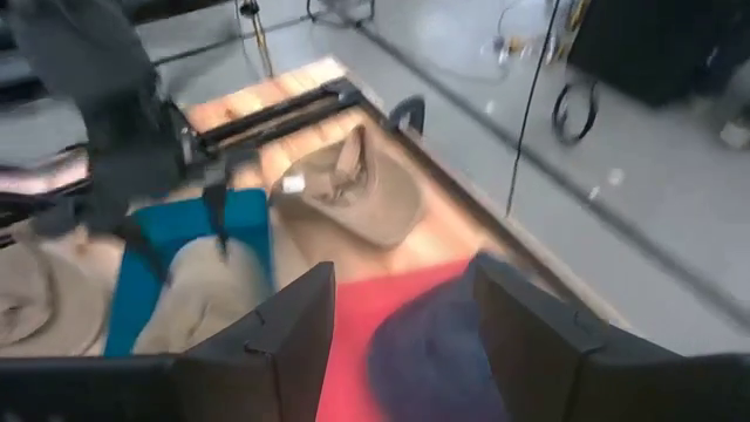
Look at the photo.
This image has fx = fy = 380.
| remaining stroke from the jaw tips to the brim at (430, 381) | 21 cm. |
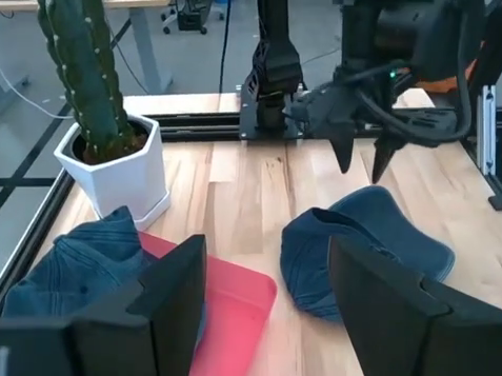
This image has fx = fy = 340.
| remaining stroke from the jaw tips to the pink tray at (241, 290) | 27 cm. |
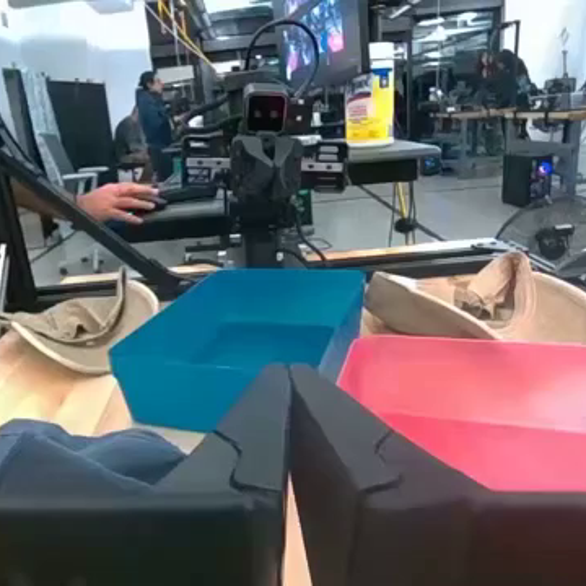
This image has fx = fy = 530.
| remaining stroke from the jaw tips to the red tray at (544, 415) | 24 cm. |
